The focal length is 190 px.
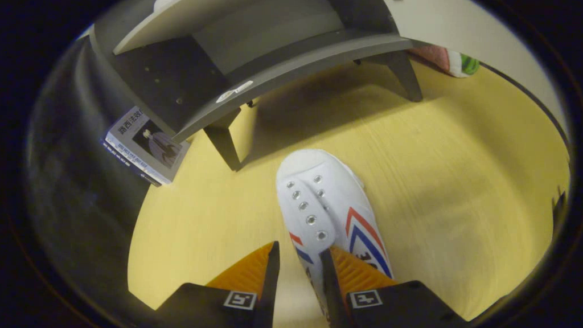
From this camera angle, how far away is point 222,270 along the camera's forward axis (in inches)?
8.24

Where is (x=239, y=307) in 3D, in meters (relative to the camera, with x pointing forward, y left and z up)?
(0.054, 0.024, -0.069)

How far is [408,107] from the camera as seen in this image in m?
0.24

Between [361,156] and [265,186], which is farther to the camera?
[265,186]

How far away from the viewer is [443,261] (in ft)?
0.33

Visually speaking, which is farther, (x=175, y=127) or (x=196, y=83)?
(x=196, y=83)

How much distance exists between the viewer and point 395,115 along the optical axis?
9.53 inches

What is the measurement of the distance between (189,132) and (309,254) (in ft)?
0.75

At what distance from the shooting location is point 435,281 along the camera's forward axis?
3.65 inches

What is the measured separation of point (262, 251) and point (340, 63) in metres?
0.23

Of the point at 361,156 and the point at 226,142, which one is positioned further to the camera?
the point at 226,142

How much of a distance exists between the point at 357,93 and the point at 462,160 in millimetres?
240

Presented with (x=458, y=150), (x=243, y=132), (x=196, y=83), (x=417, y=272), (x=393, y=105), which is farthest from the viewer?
(x=243, y=132)

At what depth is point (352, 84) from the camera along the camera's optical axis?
1.154ft

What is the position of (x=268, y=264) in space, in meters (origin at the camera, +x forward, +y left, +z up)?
(0.106, 0.016, -0.076)

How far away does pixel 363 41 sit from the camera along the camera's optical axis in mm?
189

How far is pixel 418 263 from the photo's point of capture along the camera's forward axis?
115mm

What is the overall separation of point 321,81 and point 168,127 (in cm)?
36.4

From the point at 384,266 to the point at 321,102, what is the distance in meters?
0.33

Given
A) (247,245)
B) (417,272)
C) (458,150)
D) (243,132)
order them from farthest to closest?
(243,132), (247,245), (458,150), (417,272)

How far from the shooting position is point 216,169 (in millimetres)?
372

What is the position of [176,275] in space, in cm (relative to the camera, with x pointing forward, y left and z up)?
(23.4, 21.8, -22.9)

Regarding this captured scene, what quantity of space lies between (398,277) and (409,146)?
174mm
